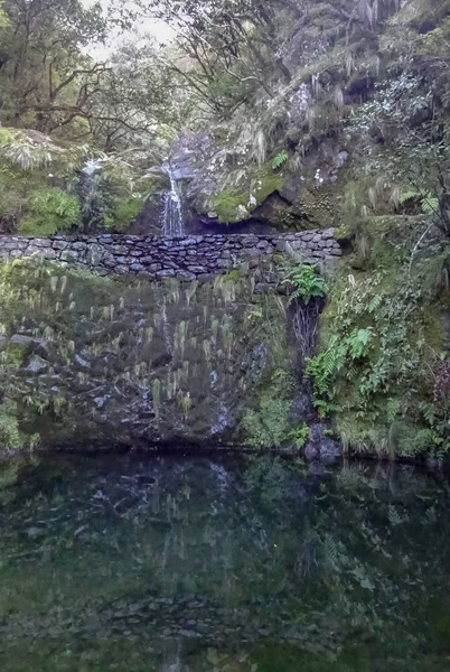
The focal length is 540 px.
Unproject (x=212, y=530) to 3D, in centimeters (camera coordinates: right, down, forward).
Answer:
(-14, 215, 591)

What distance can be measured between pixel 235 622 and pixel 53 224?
9313mm

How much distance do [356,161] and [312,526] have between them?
8659 millimetres

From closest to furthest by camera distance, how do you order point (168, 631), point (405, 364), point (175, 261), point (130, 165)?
point (168, 631), point (405, 364), point (175, 261), point (130, 165)

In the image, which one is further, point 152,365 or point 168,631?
point 152,365

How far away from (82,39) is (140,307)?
9.33 m

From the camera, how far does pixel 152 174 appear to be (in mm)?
12891

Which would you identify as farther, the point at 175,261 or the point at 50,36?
the point at 50,36

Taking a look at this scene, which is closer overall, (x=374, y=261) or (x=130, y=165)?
(x=374, y=261)

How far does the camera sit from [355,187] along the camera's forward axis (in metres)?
11.1

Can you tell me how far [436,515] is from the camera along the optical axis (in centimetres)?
613

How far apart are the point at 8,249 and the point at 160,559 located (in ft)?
25.1

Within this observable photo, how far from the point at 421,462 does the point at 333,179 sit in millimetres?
6564

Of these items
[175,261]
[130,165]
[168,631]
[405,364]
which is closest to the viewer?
[168,631]

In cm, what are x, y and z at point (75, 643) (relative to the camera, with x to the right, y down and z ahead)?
(-99, 204, 356)

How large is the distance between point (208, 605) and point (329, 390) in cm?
605

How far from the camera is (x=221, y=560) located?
5.11 m

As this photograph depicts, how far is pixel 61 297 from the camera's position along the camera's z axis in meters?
10.5

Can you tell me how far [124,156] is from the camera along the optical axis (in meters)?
14.7

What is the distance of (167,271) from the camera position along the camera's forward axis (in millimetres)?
11047

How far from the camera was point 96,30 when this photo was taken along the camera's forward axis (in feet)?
50.0

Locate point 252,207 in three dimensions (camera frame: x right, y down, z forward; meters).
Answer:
(0.62, -2.89, 12.05)

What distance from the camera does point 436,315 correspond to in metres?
8.98
